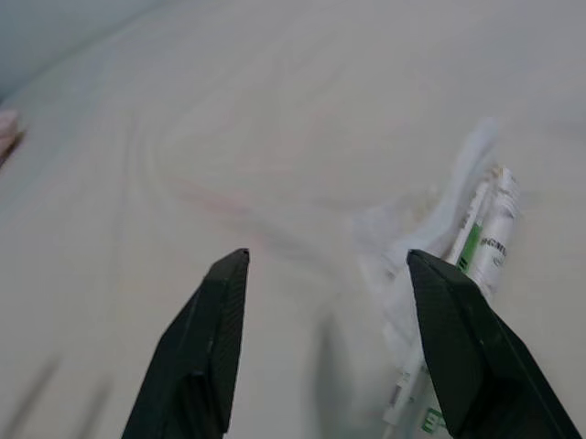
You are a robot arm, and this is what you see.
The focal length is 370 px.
1. Which has the larger distance to the camera, pixel (x=172, y=249) or pixel (x=496, y=156)?
pixel (x=172, y=249)
2. Pixel (x=429, y=284) is how far from pixel (x=18, y=383), in centimeters?
28.3
3. Is the separation between pixel (x=429, y=284) and the camera under 19 cm? (yes/no)
yes
4. If I'm looking through this camera, how far away is pixel (x=321, y=215), in centimeters?
21.6
5. What's the distance to pixel (x=468, y=172) from the camera position, in centimeters?
18.7
6. Tell me how far into the scene pixel (x=18, y=383) sits, measured from the camera. Measure in centimeters.
24.7
